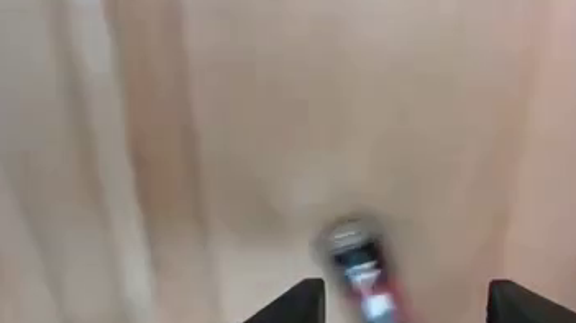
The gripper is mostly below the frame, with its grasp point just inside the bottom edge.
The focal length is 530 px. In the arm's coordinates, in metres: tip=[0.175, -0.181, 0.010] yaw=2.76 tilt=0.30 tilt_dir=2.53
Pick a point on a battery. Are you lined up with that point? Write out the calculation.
Battery: pixel (352, 240)
Going straight down, the gripper lands at: (363, 233)
Gap right in the image: about -0.003 m
Gap up in the image: about -0.001 m
Image right, in the arm's axes = (cos(yaw), sin(yaw)) = (cos(2.76), sin(2.76)) = (-0.928, 0.372)
Image up, in the arm's axes = (-sin(yaw), cos(yaw)) = (-0.372, -0.928)
Move = gap right * image right + gap up * image up = -0.003 * (-0.928, 0.372) + (-0.001) * (-0.372, -0.928) = (0.003, 0.000) m
Goal = tip + move = (0.175, -0.181) + (0.003, 0.000) = (0.178, -0.181) m
Length of the move = sqrt(0.003^2 + 0.000^2) = 0.003 m
Lined up (within 0.02 m)? 0.003 < 0.02, so yes
